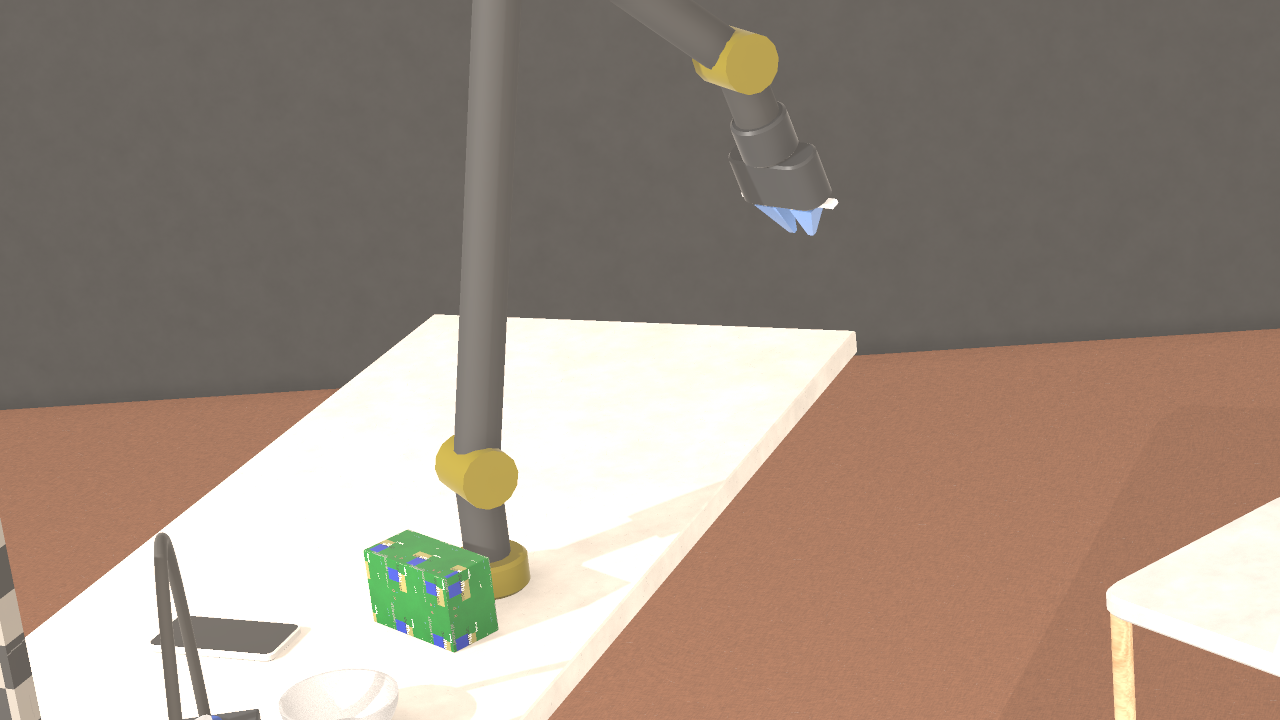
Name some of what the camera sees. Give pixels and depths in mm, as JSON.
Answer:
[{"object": "box", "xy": [431, 590], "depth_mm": 2529}]

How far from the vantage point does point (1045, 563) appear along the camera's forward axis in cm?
462.1

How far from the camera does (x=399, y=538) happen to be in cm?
260.8

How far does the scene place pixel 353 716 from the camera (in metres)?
2.42

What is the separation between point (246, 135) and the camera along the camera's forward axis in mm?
5616

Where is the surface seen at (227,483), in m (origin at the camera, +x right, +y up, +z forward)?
(-0.468, -0.140, 2.999)

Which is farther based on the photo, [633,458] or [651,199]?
[651,199]

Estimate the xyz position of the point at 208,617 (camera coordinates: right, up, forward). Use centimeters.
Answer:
(-43.3, -25.8, 264.9)

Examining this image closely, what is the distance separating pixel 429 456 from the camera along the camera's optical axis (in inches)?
118.61

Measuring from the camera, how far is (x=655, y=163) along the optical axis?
5.56 metres

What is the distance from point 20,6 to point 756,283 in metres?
1.66

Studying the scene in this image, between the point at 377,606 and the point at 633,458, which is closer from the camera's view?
the point at 377,606

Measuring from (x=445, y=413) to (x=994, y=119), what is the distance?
257.7cm

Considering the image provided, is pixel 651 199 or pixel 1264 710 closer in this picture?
pixel 1264 710

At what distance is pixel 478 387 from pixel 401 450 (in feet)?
1.57

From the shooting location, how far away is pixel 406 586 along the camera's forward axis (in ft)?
8.39

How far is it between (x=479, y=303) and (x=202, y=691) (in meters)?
0.47

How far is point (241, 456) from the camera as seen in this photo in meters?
5.49
